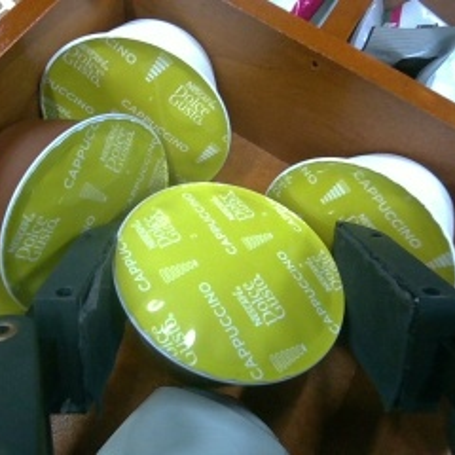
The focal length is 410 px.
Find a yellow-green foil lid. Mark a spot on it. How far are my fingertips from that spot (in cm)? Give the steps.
Where the fingertips would meet: at (224, 254), depth ≈ 11.4 cm
Yellow-green foil lid: at (99, 169), depth ≈ 9.4 cm
Ahead = object depth - fingertip depth = 9.4 - 11.4 = -2.0 cm
Right of the fingertips ≈ -3.0 cm
Down from the fingertips ≈ -2.1 cm
Distance = √(ahead² + right² + down²) = √((-2.0)² + (-3.0)² + (-2.1)²) = 4.2 cm
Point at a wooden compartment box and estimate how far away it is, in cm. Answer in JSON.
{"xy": [319, 101], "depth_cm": 11.5}
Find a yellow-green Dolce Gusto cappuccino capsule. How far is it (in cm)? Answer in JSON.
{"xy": [215, 300], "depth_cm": 7.6}
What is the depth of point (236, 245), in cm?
8.2
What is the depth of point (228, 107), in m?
0.137
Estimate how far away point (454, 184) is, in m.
0.112
